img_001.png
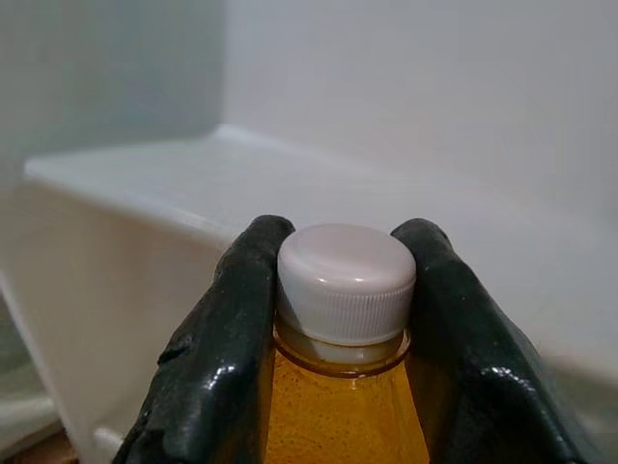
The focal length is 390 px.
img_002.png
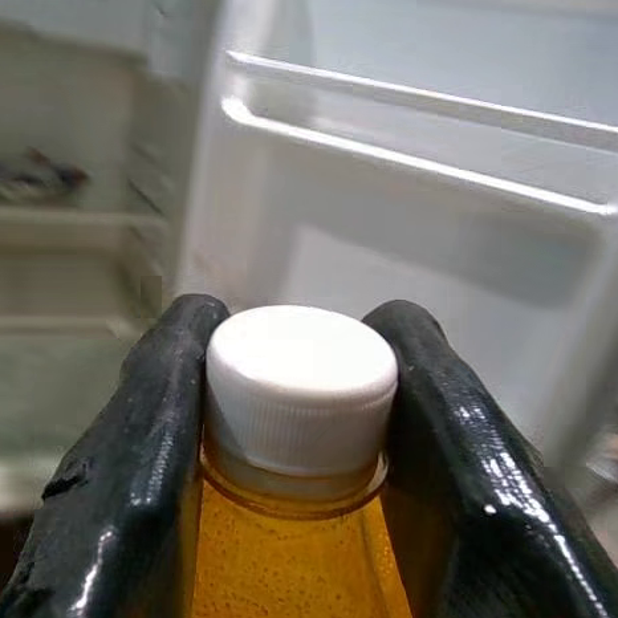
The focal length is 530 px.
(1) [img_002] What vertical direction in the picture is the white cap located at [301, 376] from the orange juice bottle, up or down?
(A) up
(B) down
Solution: A
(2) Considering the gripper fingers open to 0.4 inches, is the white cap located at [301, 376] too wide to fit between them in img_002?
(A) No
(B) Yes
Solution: B
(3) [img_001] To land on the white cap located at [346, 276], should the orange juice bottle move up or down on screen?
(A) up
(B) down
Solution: A
